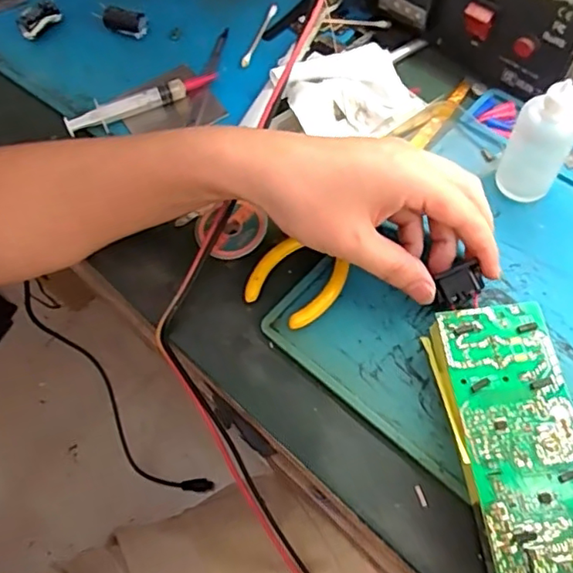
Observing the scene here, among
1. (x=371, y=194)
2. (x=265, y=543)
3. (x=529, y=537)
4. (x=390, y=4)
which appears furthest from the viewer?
(x=265, y=543)

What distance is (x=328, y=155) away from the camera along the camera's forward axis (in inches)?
11.97

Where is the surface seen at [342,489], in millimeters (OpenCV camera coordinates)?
(29, 106, 306)

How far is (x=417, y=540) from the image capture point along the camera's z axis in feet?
0.96

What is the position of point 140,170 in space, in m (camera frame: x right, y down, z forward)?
(-0.077, -0.062, 0.312)

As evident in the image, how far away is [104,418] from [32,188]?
2.912ft

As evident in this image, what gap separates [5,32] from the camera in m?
0.48

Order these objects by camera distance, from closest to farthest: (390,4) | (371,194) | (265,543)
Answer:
1. (371,194)
2. (390,4)
3. (265,543)

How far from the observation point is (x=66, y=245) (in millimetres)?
357

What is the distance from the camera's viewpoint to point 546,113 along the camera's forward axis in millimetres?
328

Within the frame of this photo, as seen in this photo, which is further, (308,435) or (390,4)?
(390,4)

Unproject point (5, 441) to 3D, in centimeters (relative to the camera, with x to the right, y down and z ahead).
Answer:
(-53.1, 29.2, 111.1)

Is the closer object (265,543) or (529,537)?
(529,537)

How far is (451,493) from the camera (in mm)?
300

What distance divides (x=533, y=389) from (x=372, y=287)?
0.11m

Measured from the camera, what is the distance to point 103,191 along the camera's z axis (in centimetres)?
32.3

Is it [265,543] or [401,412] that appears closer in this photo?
[401,412]

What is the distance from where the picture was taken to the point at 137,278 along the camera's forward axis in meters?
0.37

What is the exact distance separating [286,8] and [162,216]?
0.23 meters

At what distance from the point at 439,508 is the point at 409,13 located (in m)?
0.34

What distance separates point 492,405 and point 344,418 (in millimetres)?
77

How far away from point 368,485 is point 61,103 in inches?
13.82

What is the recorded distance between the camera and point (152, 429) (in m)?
1.08
